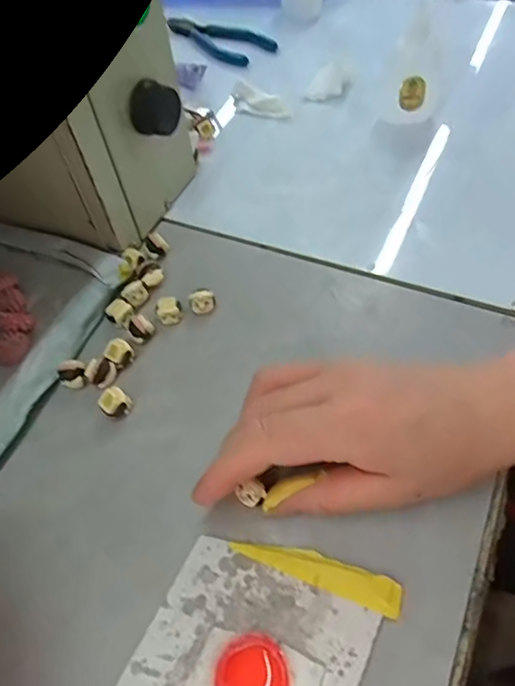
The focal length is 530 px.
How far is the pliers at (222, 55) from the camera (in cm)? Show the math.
Edges: (167, 25), (278, 48)
True size across the view ≈ 11.4 cm
Size in pixels = √((278 − 167)² + (48 − 25)²) = 113 px
Distance from the camera = focal length × true size ÷ size in pixels = 530 × 11.4 ÷ 113 = 53.5 cm
